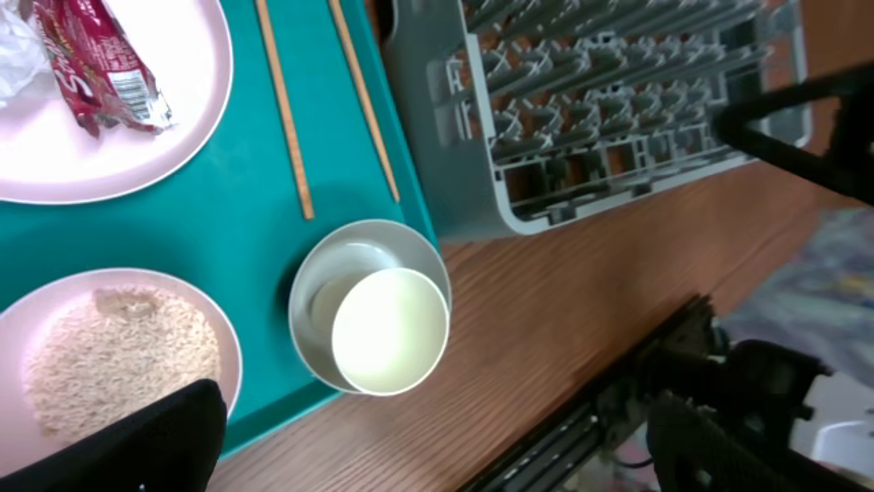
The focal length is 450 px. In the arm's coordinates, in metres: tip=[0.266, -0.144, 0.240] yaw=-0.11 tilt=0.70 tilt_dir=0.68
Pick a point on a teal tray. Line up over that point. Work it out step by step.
Teal tray: pixel (213, 227)
Going straight down, the gripper lands at: (256, 300)
Error right in the picture ~ -0.028 m
Error up in the picture ~ 0.049 m
Picture right, in the arm's axes = (cos(yaw), sin(yaw)) = (cos(-0.11), sin(-0.11)) = (0.994, -0.110)
Picture up, in the arm's axes = (-sin(yaw), cos(yaw)) = (0.110, 0.994)
Move = error right * picture right + error up * picture up = -0.028 * (0.994, -0.110) + 0.049 * (0.110, 0.994) = (-0.022, 0.052) m
New position = tip + move = (0.266, -0.144) + (-0.022, 0.052) = (0.244, -0.092) m
Length of the move = sqrt((-0.022)**2 + 0.052**2) = 0.056 m
Already lined up (within 0.02 m)? 0.056 >= 0.02, so no
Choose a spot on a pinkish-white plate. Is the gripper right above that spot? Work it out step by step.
Pinkish-white plate: pixel (62, 168)
Going straight down, the gripper lands at: (256, 300)
Error right in the picture ~ -0.106 m
Error up in the picture ~ 0.080 m
Picture right, in the arm's axes = (cos(yaw), sin(yaw)) = (cos(-0.11), sin(-0.11)) = (0.994, -0.110)
Picture up, in the arm's axes = (-sin(yaw), cos(yaw)) = (0.110, 0.994)
Move = error right * picture right + error up * picture up = -0.106 * (0.994, -0.110) + 0.080 * (0.110, 0.994) = (-0.097, 0.091) m
New position = tip + move = (0.266, -0.144) + (-0.097, 0.091) = (0.169, -0.053) m
Length of the move = sqrt((-0.097)**2 + 0.091**2) = 0.133 m
Lined up (within 0.02 m)? 0.133 >= 0.02, so no
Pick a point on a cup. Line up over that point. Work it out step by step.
Cup: pixel (377, 312)
Going straight down, the gripper lands at: (256, 300)
Error right in the picture ~ 0.063 m
Error up in the picture ~ -0.003 m
Picture right, in the arm's axes = (cos(yaw), sin(yaw)) = (cos(-0.11), sin(-0.11)) = (0.994, -0.110)
Picture up, in the arm's axes = (-sin(yaw), cos(yaw)) = (0.110, 0.994)
Move = error right * picture right + error up * picture up = 0.063 * (0.994, -0.110) + (-0.003) * (0.110, 0.994) = (0.062, -0.010) m
New position = tip + move = (0.266, -0.144) + (0.062, -0.010) = (0.328, -0.154) m
Length of the move = sqrt(0.062**2 + (-0.010)**2) = 0.063 m
Already lined up (within 0.02 m)? 0.063 >= 0.02, so no
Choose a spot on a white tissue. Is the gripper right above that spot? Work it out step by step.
White tissue: pixel (25, 66)
Going straight down, the gripper lands at: (256, 300)
Error right in the picture ~ -0.113 m
Error up in the picture ~ 0.120 m
Picture right, in the arm's axes = (cos(yaw), sin(yaw)) = (cos(-0.11), sin(-0.11)) = (0.994, -0.110)
Picture up, in the arm's axes = (-sin(yaw), cos(yaw)) = (0.110, 0.994)
Move = error right * picture right + error up * picture up = -0.113 * (0.994, -0.110) + 0.120 * (0.110, 0.994) = (-0.099, 0.132) m
New position = tip + move = (0.266, -0.144) + (-0.099, 0.132) = (0.167, -0.012) m
Length of the move = sqrt((-0.099)**2 + 0.132**2) = 0.165 m
Lined up (within 0.02 m)? 0.165 >= 0.02, so no
